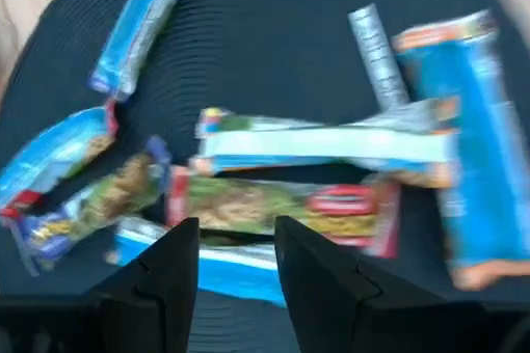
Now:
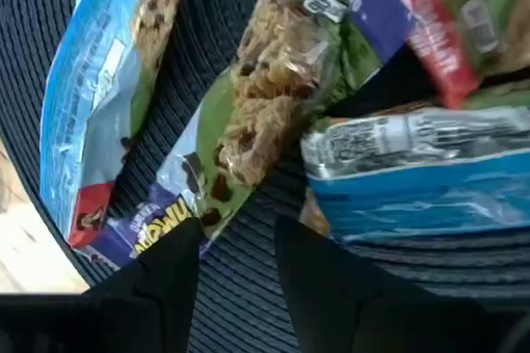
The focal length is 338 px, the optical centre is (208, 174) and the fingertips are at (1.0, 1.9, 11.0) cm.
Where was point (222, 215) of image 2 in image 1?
[82, 234]
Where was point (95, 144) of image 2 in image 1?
[45, 174]
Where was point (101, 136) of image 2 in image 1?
[50, 172]
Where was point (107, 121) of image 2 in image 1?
[58, 168]
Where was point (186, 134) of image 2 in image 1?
[87, 192]
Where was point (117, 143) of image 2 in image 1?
[56, 179]
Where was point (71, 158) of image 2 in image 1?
[29, 173]
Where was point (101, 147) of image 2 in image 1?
[47, 176]
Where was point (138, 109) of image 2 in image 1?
[74, 169]
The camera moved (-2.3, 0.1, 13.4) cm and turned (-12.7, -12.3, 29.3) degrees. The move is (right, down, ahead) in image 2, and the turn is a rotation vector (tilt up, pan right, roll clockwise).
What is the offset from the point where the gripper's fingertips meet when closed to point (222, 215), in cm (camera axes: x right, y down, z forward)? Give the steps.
Same point in image 1: (82, 234)
Lens distortion: small, but there's too little parallax to triangulate reliably
Estimated depth ≈ 10.4 cm
Right of the camera = (x - centre x) · depth / focal length = (222 - 208) · 10.4 / 338 = 0.4 cm
Down from the camera = (y - centre y) · depth / focal length = (215 - 174) · 10.4 / 338 = 1.3 cm
Offset = (right, down, depth) - fingertips = (0.4, 1.3, 10.4) - (1.0, 1.9, 11.0) = (-0.6, -0.6, -0.6) cm
Between the fingers? yes
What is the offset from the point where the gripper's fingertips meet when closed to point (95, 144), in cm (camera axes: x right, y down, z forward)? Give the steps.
Same point in image 1: (45, 174)
Lens distortion: small
Corrected for the turn = (45, 174) rotated by (12.7, 12.3, -29.3) degrees = (125, 161)
Parallax in x = 125 - 95 = 30 px
Pixels from centre = 125 - 208 = -83 px
Depth = (focal length · move right - pixels from centre · move ahead) / parallax = (338 · (-2.3) - (-83) · 13.4) / 30 = (-777.4 - (-1112.2)) / 30 = 334.8 / 30 = 11.2 cm
Right of the camera = (x - centre x) · depth / focal length = (95 - 208) · 11.2 / 338 = -3.7 cm
Down from the camera = (y - centre y) · depth / focal length = (144 - 174) · 11.2 / 338 = -1.0 cm
Offset = (right, down, depth) - fingertips = (-3.7, -1.0, 11.2) - (1.0, 1.9, 11.0) = (-4.7, -2.9, 0.2) cm
Between the fingers? no
